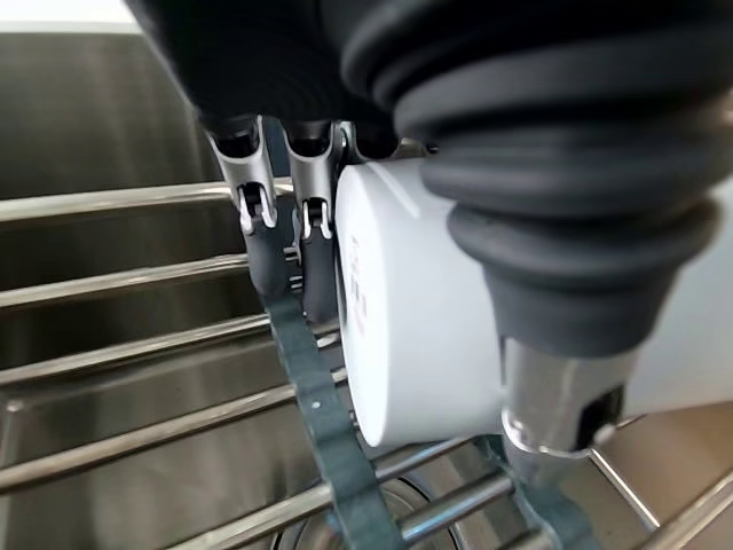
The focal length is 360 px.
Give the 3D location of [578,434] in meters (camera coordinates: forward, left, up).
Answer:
(0.069, -0.040, -0.027)

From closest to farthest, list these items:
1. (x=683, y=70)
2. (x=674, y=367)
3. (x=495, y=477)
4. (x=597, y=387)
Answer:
(x=683, y=70)
(x=597, y=387)
(x=674, y=367)
(x=495, y=477)

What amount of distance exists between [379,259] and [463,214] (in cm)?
2.1

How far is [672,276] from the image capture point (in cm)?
5.0

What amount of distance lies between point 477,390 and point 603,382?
2.5 cm

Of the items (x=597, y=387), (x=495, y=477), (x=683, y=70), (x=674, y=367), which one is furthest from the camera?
(x=495, y=477)

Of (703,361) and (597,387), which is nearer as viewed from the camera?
(597,387)

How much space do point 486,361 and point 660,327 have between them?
41 mm

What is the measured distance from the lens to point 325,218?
12.7 centimetres

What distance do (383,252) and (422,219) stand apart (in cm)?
1.2

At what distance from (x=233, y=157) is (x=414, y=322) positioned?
83 mm

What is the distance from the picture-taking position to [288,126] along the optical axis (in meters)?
0.103

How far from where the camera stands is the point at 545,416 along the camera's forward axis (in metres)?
0.069

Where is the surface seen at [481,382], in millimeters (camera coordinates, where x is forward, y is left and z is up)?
(78, -24, -19)

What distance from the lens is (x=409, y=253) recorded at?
0.246 ft

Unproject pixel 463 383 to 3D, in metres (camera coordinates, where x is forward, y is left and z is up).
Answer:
(0.078, -0.019, -0.019)

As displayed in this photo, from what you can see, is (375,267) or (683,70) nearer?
(683,70)

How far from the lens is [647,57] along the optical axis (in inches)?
1.48

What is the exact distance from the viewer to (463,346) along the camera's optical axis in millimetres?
75

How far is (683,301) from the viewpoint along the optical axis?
0.080 metres

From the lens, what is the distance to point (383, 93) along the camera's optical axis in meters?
0.059

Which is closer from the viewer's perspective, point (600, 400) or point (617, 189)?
point (617, 189)

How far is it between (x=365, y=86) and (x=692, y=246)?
0.176 feet
